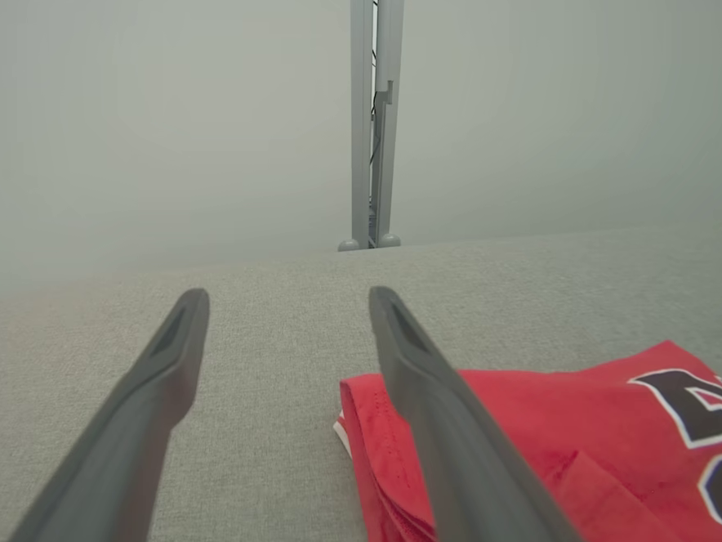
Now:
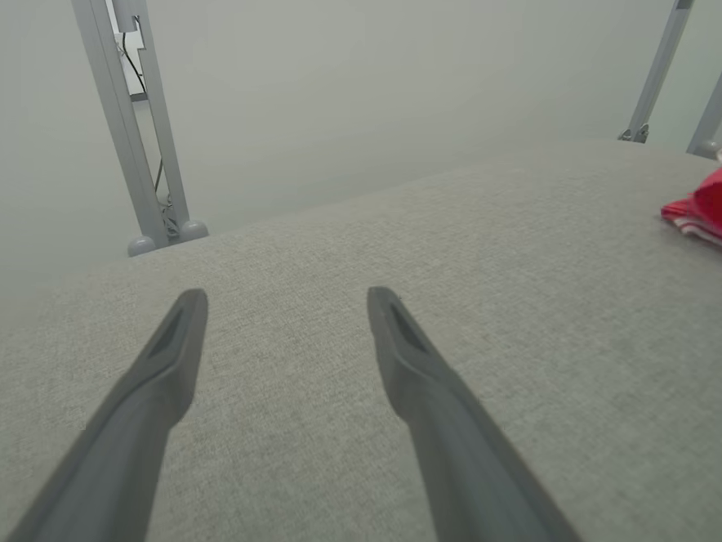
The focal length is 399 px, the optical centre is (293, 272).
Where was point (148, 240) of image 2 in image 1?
[354, 243]
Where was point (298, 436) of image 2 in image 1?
[500, 350]
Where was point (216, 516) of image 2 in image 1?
[456, 369]
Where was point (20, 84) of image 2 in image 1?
[305, 123]
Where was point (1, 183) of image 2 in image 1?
[274, 186]
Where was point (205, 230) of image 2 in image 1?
[399, 243]
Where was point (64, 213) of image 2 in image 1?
[306, 213]
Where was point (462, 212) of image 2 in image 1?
[639, 258]
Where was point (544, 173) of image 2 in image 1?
out of view
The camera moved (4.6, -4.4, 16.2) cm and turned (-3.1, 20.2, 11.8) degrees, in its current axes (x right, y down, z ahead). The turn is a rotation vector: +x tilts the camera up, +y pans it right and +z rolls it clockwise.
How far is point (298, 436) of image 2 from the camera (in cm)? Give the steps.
Same point in image 1: (500, 350)
Lens distortion: small
Without the rotation = (500, 350) rotated by (3.1, -20.2, -11.8) degrees = (351, 295)
Parallax in y = 295 - 436 = -141 px
Pixels from centre = 295 - 272 = 23 px
Depth = (focal length * move down - pixels from centre * move ahead) / parallax = (399 * (-4.4) - 23 * 16.2) / (-141) = (-1755.6 - 372.6) / (-141) = -2128.2 / (-141) = 15.1 cm
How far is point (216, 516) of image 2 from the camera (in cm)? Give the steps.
Same point in image 1: (456, 369)
Lens distortion: small
Without the rotation = (456, 369) rotated by (3.1, -20.2, -11.8) degrees = (320, 321)
Parallax in y = 321 - 516 = -195 px
Pixels from centre = 321 - 272 = 49 px
Depth = (focal length * move down - pixels from centre * move ahead) / parallax = (399 * (-4.4) - 49 * 16.2) / (-195) = (-1755.6 - 793.8) / (-195) = -2549.4 / (-195) = 13.1 cm
